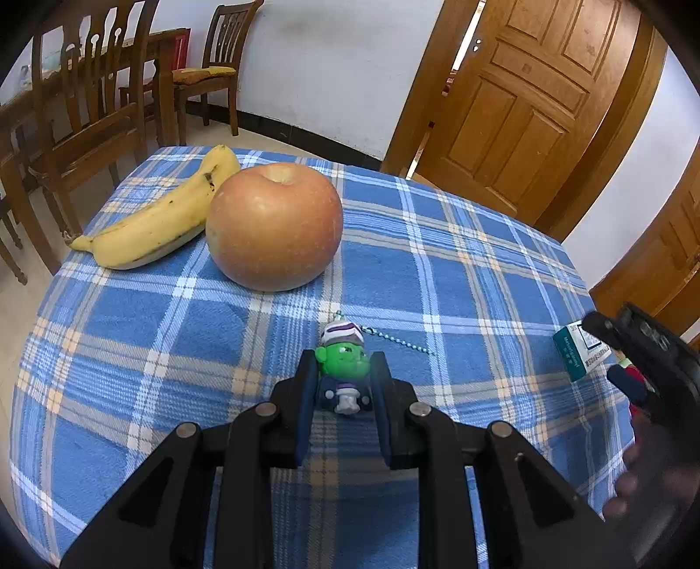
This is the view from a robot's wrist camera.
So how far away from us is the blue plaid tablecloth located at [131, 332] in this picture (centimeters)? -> 10.7 cm.
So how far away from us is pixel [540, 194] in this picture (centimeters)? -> 109.0 cm.
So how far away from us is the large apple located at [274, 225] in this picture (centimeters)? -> 10.6 cm.
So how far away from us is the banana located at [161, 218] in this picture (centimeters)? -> 12.0 cm.
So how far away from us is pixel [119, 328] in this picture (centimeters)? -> 10.5 cm.
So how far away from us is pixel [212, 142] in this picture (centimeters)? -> 128.9 cm.
